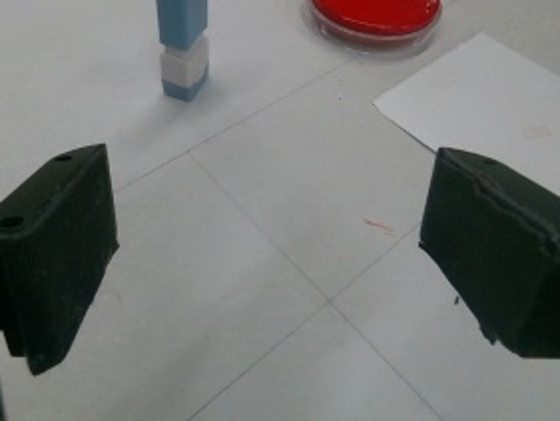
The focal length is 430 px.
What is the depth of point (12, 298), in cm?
7.4
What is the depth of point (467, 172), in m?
0.092
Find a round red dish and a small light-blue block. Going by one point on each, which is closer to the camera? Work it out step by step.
Round red dish: pixel (377, 8), depth ≈ 24.5 cm
Small light-blue block: pixel (184, 6), depth ≈ 17.6 cm
Comparison: 17.6 < 24.5
Closer to the camera: small light-blue block
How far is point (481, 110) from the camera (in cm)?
22.1
